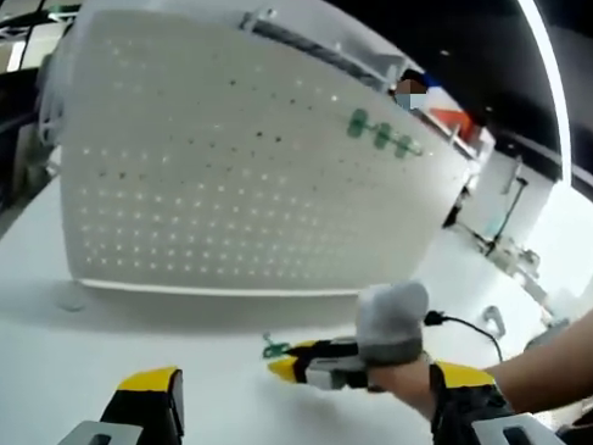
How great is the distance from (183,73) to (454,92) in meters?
4.36

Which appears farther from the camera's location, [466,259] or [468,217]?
[468,217]

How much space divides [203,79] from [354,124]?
0.21 metres

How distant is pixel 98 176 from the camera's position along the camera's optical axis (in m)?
0.24

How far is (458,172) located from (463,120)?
4.54 m

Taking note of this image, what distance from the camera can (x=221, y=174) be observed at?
1.014ft

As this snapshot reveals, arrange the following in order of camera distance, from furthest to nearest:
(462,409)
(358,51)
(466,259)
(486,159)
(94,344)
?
(486,159)
(358,51)
(466,259)
(94,344)
(462,409)

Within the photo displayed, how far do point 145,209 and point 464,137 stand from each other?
198.96 inches

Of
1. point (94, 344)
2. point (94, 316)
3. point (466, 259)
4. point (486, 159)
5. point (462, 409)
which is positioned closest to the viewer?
point (462, 409)

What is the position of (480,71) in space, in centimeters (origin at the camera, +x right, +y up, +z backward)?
(228.1, 200.1, -224.2)

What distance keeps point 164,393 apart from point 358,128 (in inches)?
14.41

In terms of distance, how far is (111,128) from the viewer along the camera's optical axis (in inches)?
8.82

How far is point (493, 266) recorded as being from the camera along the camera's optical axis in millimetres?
1451

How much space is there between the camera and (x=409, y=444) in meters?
0.23

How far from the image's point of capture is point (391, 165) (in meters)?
0.40

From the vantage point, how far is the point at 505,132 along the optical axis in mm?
3401

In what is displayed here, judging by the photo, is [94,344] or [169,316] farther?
[169,316]

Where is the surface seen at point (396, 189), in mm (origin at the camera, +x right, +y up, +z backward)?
(177, 61, -436)

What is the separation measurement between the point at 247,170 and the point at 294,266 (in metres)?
0.19

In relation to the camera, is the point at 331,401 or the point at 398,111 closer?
the point at 331,401

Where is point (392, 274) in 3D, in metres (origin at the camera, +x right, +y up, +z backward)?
(0.228, -0.121, -0.573)

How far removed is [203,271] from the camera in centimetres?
36.9

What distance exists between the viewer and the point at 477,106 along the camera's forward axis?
3179mm
